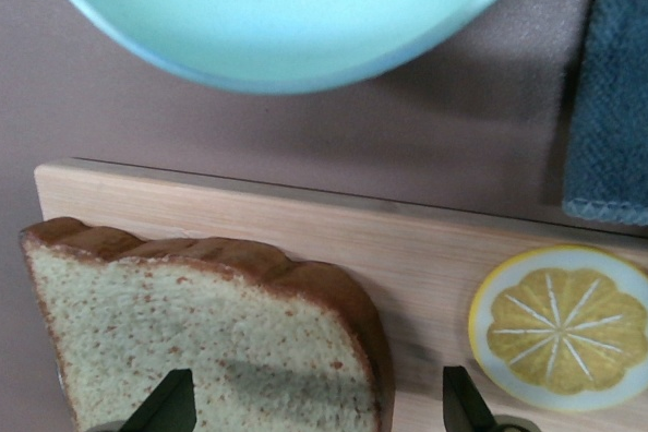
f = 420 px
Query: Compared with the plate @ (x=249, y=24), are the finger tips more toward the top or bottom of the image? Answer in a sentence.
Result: The finger tips are closer to the bottom edge than the plate @ (x=249, y=24).
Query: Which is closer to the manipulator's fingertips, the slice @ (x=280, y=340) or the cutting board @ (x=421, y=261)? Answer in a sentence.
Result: Between the slice @ (x=280, y=340) and the cutting board @ (x=421, y=261), my fingertips are closest to the slice.
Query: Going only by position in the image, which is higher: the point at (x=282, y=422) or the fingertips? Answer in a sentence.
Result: In the image, the fingertips appear higher than the point at (x=282, y=422).
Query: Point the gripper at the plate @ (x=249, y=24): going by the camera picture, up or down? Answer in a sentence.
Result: In the gripper's camera frame, the direction toward the plate @ (x=249, y=24) is up.
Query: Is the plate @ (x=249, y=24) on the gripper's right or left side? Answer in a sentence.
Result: Relative to the gripper, the plate @ (x=249, y=24) is on the left.
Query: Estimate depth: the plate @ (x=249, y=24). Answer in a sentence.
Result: Relative to the camera, the plate @ (x=249, y=24) sits at a depth of 4.4 inches.
